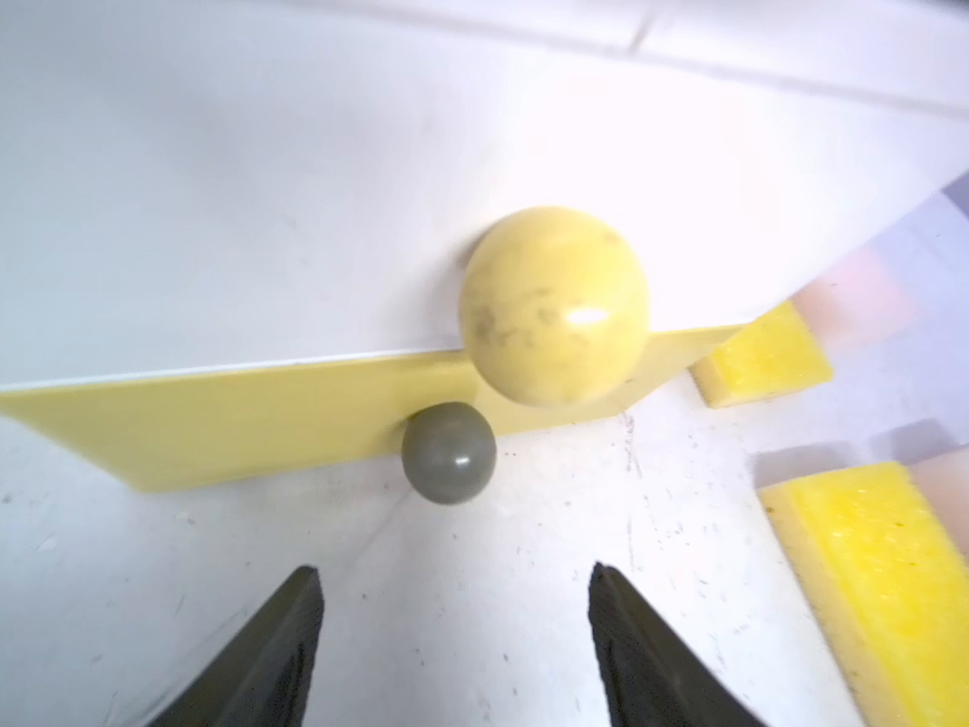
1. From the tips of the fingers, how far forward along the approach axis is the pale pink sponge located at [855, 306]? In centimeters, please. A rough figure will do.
16 cm
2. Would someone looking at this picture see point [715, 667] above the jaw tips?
no
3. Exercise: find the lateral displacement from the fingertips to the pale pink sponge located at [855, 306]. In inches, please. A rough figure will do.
9 in right
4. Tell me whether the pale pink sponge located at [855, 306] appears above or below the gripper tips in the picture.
above
